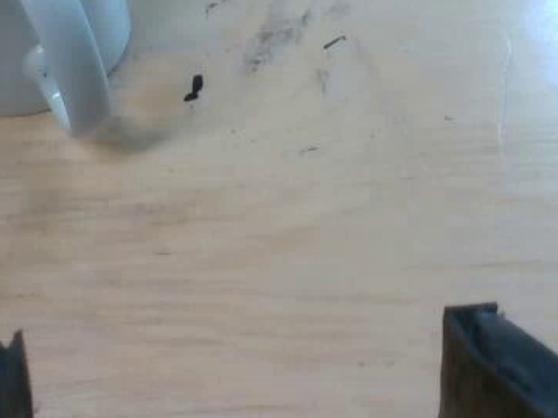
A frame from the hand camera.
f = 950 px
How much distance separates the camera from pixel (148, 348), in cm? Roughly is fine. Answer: 29 centimeters
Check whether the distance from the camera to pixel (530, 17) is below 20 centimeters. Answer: no
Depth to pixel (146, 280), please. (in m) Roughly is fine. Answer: 0.31 meters
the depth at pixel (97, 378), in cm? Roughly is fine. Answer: 29 centimeters
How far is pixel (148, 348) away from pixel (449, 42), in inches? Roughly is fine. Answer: 6 inches
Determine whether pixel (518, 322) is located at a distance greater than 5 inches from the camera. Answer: yes
